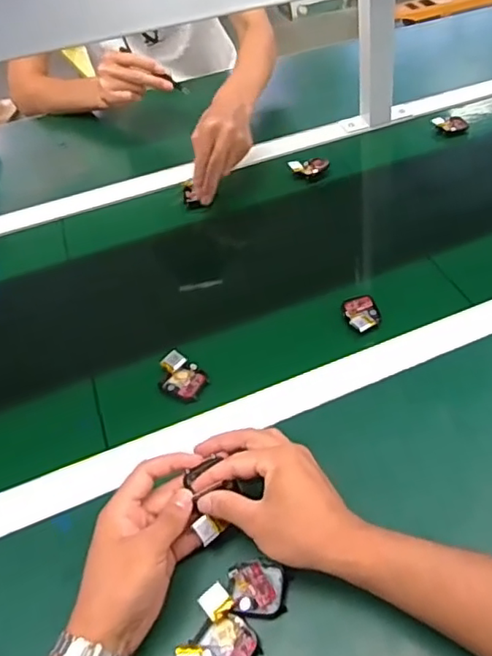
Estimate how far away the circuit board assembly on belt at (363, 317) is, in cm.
64.0
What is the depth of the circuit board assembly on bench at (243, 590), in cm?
43.9
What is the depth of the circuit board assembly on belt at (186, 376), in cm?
58.6
